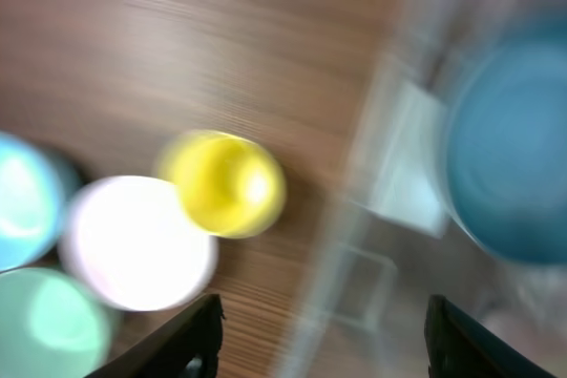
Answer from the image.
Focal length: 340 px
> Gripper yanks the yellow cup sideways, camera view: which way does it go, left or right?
right
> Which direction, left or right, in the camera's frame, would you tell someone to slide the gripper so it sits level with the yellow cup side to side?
left
